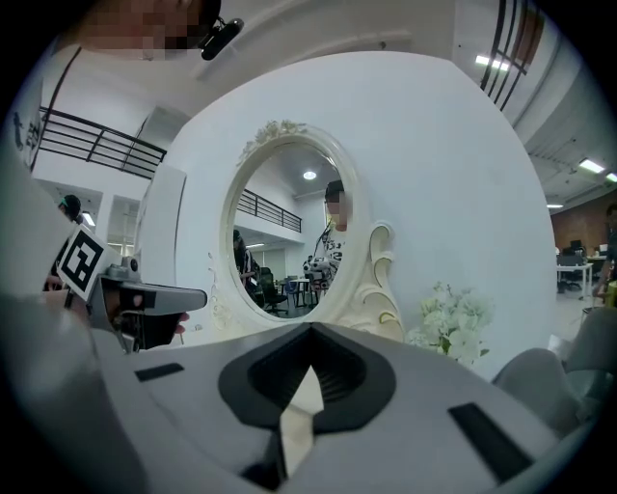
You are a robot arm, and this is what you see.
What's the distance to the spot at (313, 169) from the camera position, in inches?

I'd say 15.4 in.

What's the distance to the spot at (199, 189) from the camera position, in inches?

I'd say 26.8 in.

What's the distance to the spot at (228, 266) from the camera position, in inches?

I'd say 19.2 in.

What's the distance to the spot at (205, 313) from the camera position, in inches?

I'd say 20.3 in.

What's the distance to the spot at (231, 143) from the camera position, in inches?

I'd say 22.9 in.

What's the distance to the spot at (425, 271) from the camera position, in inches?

I'd say 9.9 in.

